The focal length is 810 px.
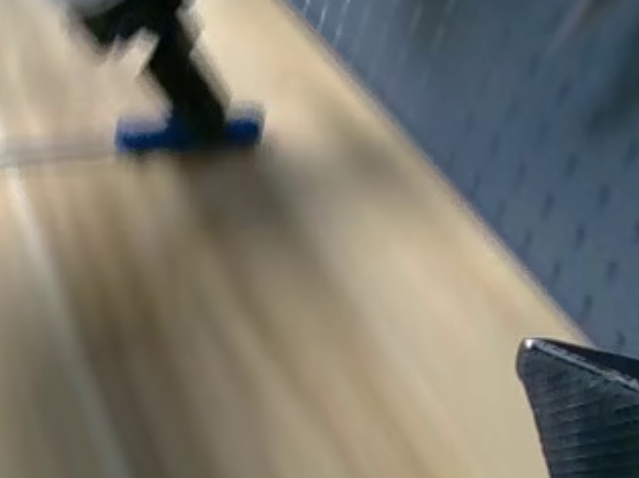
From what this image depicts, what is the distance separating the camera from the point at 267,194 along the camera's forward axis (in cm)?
44.5

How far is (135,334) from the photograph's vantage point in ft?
1.15

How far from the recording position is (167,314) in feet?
1.19

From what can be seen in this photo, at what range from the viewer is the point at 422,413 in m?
0.35

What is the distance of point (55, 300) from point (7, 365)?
43mm

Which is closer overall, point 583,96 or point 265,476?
point 265,476

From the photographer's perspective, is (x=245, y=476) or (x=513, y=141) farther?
(x=513, y=141)

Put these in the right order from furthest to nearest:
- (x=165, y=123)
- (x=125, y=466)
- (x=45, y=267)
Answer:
(x=165, y=123) → (x=45, y=267) → (x=125, y=466)

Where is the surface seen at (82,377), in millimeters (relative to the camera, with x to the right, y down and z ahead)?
(-100, 58, 325)

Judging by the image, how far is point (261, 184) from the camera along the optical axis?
45.0cm

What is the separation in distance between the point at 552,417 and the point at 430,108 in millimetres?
442

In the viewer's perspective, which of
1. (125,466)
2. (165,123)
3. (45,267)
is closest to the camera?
(125,466)

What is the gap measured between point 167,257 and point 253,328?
0.06m

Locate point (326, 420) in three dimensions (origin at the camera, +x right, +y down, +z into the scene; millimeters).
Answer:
(3, 77, 338)

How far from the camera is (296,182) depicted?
1.500 feet

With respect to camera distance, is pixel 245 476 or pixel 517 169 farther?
pixel 517 169

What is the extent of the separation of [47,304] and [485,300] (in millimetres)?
211

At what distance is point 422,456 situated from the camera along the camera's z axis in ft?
1.10

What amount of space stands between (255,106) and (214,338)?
191 millimetres

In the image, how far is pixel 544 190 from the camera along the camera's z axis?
0.45 meters

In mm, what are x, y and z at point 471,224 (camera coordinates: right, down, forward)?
(78, -7, 447)

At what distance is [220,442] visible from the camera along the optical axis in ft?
1.04

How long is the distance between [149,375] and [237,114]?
0.19 m
